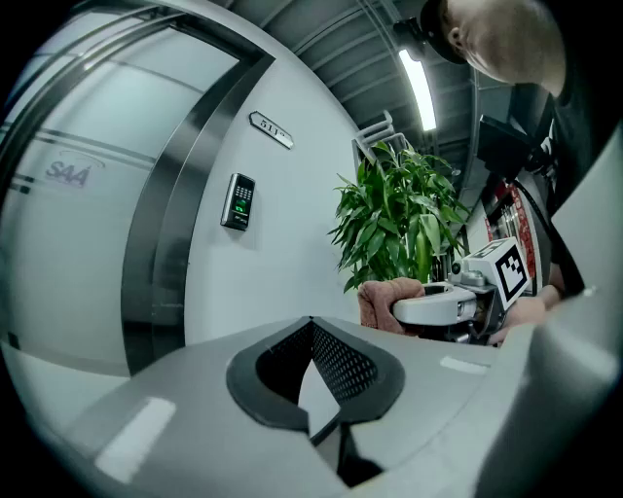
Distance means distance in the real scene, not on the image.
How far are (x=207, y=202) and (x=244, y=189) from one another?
126 millimetres

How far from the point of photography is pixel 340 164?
1.100m

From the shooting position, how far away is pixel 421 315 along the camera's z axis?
132 mm

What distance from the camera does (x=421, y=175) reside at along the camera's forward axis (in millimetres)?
508

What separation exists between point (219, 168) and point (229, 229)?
0.699 feet

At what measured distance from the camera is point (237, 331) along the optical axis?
39.2 cm

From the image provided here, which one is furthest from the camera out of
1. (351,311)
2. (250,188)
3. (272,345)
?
(351,311)

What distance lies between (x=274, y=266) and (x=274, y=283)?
6.2 cm

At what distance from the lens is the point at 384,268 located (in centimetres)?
63.6

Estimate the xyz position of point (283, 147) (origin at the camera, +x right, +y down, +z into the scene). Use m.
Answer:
(-0.142, -0.503, 0.643)

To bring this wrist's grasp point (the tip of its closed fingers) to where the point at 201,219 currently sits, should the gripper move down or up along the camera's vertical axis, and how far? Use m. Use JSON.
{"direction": "up", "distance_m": 0.136}

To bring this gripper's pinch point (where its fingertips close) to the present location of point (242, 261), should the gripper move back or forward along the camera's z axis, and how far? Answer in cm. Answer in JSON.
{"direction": "forward", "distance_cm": 33.8}

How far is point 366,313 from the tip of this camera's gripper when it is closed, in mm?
87

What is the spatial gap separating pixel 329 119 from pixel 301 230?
1.250m

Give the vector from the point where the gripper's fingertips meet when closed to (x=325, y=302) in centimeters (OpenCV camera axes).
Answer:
(6.2, 23.1, 63.0)

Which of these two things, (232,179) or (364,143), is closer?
(232,179)

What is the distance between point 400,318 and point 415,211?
1.832ft

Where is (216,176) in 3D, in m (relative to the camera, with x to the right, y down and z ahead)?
(-0.312, -0.233, 0.403)

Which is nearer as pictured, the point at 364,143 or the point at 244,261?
the point at 244,261

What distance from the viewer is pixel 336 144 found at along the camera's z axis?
1.121 m

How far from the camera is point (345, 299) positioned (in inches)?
35.14

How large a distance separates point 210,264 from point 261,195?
310 mm

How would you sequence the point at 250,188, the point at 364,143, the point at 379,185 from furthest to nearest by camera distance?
the point at 364,143 → the point at 379,185 → the point at 250,188

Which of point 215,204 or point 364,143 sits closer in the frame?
point 215,204

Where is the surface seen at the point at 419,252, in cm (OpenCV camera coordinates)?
(33.7, 1.5, 40.4)

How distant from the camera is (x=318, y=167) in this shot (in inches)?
33.45

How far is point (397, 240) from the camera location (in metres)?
0.447
